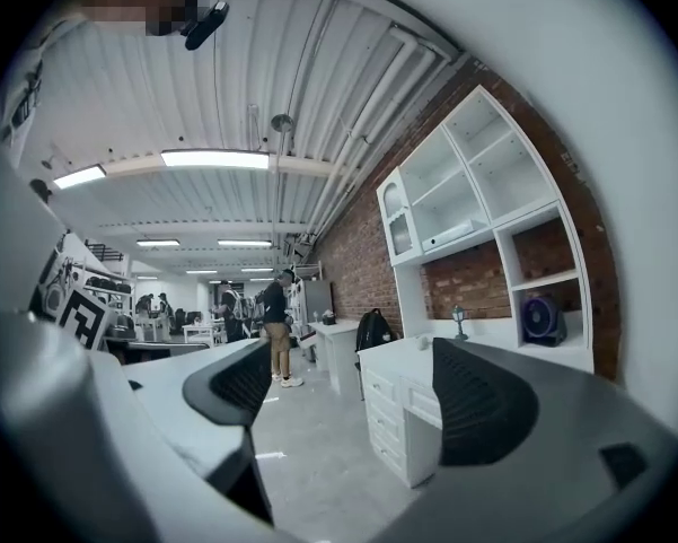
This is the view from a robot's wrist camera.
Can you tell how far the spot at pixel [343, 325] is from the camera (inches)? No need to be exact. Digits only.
89
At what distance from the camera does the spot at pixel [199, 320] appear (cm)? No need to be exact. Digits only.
303
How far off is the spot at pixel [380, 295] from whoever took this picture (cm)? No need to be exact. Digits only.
194
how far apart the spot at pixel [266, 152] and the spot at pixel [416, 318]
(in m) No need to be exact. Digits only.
2.10
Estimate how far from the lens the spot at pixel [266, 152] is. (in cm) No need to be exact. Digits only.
150
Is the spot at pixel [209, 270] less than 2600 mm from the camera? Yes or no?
no
